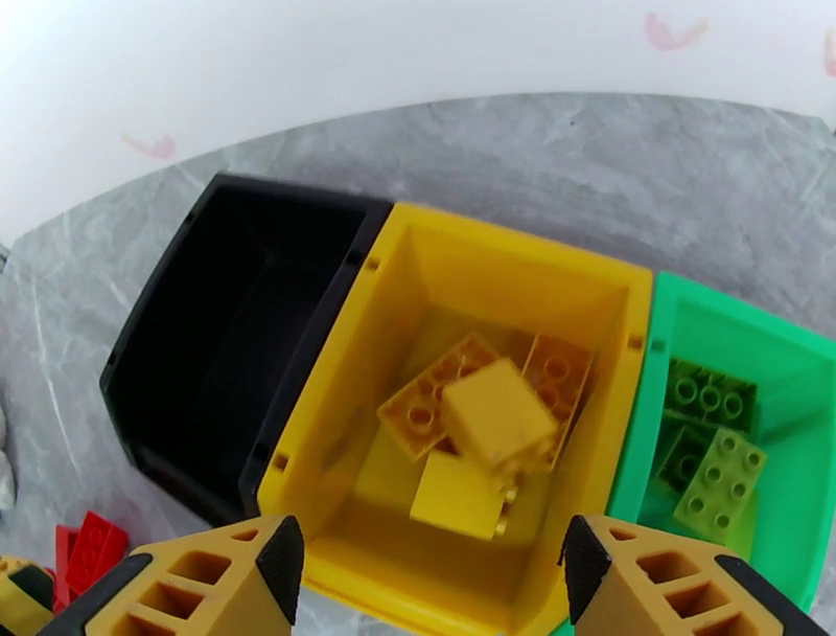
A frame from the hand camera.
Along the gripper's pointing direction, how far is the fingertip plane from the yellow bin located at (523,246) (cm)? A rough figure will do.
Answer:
About 12 centimeters, forward only.
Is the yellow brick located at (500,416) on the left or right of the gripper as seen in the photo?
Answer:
My answer: right.
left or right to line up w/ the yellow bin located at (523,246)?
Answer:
I'd say right.
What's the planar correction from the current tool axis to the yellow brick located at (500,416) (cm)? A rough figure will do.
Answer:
The gripper should go 3 centimeters right and 3 centimeters down.
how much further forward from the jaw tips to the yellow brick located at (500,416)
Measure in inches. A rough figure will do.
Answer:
Approx. 3 inches.
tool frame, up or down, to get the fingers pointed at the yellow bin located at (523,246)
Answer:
To aim directly at the yellow bin located at (523,246), the end effector must shift, in its own frame, up.
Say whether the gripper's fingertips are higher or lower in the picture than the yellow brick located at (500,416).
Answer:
The gripper's fingertips are lower in the picture.
